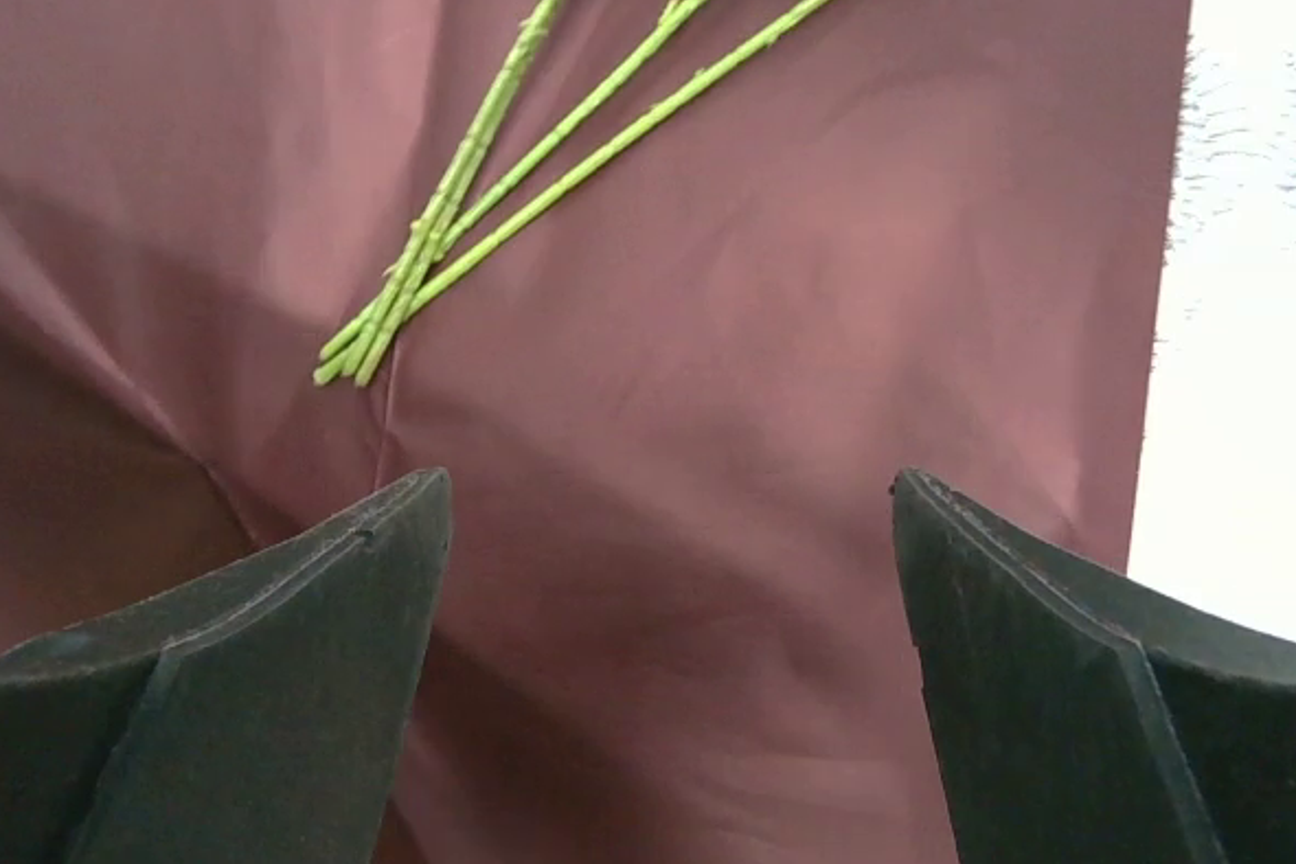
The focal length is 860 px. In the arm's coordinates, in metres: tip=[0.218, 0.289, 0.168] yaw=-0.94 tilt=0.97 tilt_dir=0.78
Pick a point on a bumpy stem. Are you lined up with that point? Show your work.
Bumpy stem: pixel (384, 314)
Spot straight below the gripper: (767, 471)
Offset right in the picture ≈ -0.139 m
Offset up in the picture ≈ 0.057 m
Picture right, in the arm's axes = (cos(yaw), sin(yaw)) = (cos(-0.94), sin(-0.94)) = (0.590, -0.808)
Picture up, in the arm's axes = (-sin(yaw), cos(yaw)) = (0.808, 0.590)
Move = offset right · picture right + offset up · picture up = -0.139 · (0.590, -0.808) + 0.057 · (0.808, 0.590) = (-0.036, 0.146) m
Goal = tip + move = (0.218, 0.289) + (-0.036, 0.146) = (0.182, 0.435) m
Length of the move = √((-0.036)² + 0.146²) = 0.150 m
Lined up (within 0.02 m)? 0.150 ≥ 0.02, so no
